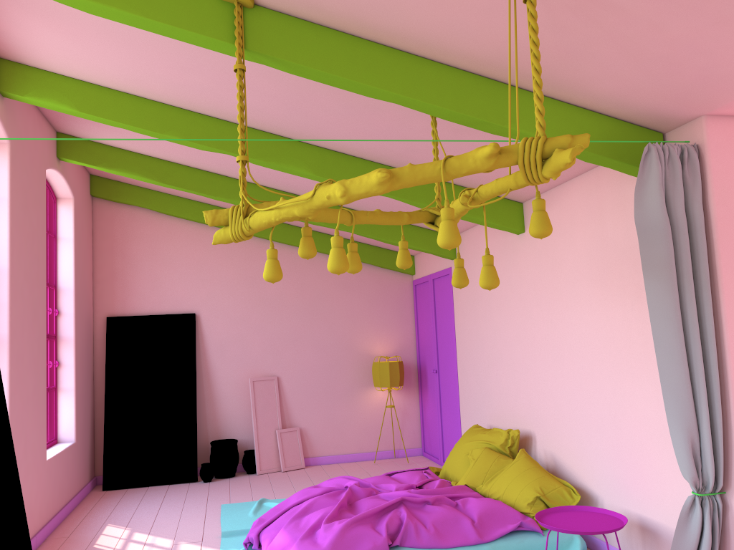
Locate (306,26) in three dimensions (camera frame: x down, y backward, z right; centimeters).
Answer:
(-144, -358, -34)

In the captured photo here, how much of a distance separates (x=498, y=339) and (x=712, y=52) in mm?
3903

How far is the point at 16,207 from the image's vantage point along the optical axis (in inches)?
216

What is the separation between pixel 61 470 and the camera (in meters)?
6.69

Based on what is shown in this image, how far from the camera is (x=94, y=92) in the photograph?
524 cm

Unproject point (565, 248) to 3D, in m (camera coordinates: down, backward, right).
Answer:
(-0.28, -5.26, 1.64)

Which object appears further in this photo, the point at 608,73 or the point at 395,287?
the point at 395,287

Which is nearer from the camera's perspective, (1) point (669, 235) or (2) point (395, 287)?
(1) point (669, 235)

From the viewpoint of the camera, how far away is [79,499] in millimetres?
7332

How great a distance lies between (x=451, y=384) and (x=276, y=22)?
18.1ft

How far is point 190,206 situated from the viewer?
28.9ft

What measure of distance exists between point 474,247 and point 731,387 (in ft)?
12.5

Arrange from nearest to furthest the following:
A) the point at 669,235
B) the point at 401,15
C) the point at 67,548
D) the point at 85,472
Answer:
the point at 401,15 < the point at 669,235 < the point at 67,548 < the point at 85,472

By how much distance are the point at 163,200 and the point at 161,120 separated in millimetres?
3578

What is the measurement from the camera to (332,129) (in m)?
5.16

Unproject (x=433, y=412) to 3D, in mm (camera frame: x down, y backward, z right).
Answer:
(1801, -8810, 919)

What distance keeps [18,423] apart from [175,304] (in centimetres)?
353

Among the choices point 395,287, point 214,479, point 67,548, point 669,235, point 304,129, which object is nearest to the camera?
point 669,235

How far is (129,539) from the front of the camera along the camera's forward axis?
5.83 m

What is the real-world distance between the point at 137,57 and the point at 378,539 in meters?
3.85

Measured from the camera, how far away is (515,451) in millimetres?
5902

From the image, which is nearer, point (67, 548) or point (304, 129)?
point (304, 129)

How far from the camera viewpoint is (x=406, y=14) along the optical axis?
10.9ft
